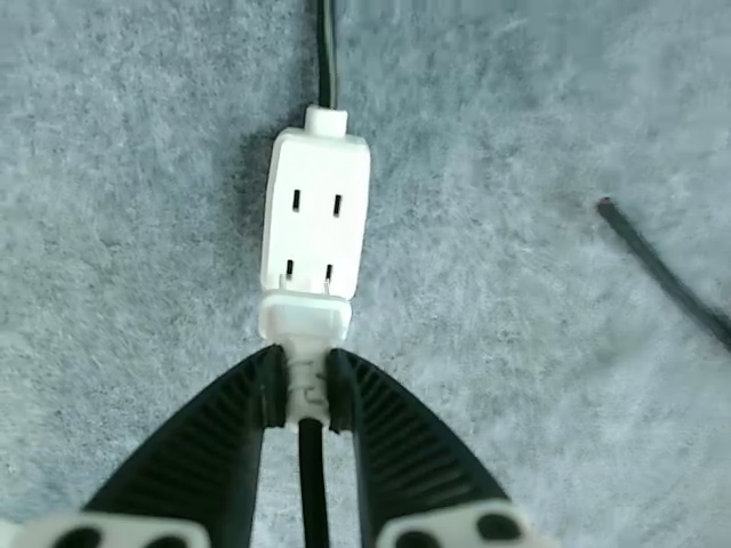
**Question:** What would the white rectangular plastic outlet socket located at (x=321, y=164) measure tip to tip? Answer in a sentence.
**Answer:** End to end, the white rectangular plastic outlet socket located at (x=321, y=164) spans about 1.8 inches.

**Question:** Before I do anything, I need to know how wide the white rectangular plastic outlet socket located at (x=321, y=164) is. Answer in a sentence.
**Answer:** The true width of the white rectangular plastic outlet socket located at (x=321, y=164) is 1.1 inches.

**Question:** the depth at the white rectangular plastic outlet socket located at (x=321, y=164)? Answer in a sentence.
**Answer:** The distance between the lens and the white rectangular plastic outlet socket located at (x=321, y=164) is 5.5 inches.

